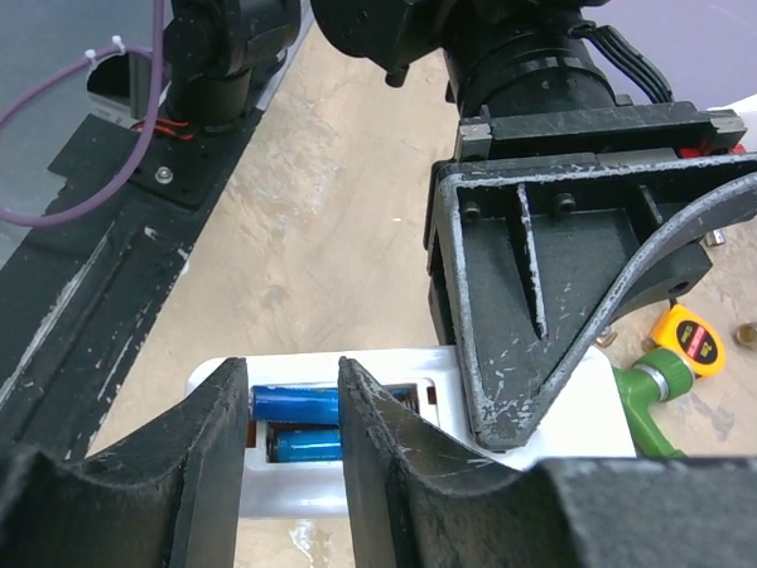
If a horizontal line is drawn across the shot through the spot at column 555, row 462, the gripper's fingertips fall above it.
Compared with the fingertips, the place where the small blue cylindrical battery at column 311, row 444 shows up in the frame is lower.
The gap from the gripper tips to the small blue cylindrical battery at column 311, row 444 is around 2.5 cm.
